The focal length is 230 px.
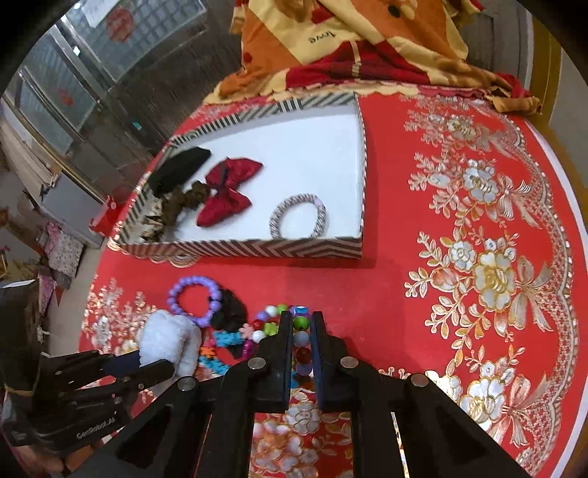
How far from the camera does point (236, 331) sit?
0.549 ft

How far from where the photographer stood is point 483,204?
6.44 inches

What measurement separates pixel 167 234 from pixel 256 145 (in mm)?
171

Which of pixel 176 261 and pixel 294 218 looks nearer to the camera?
pixel 294 218

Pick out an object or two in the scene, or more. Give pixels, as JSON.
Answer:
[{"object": "multicolored bead bracelet", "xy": [300, 340]}]

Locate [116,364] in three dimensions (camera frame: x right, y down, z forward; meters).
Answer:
(-0.159, 0.092, 0.137)

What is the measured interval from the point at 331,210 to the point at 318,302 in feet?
0.28

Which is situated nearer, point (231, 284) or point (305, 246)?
point (305, 246)

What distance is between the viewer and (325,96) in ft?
0.80

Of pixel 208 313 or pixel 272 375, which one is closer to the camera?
pixel 272 375

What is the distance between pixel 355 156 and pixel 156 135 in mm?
1210

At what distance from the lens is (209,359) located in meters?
0.18

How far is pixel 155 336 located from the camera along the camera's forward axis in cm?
16.1

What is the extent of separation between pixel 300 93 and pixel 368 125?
174 millimetres

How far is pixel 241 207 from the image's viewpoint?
0.757 ft

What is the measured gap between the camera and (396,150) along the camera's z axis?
220 millimetres

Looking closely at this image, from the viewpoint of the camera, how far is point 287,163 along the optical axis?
24.9 cm

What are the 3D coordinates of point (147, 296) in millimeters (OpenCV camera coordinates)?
(-188, 45, 238)
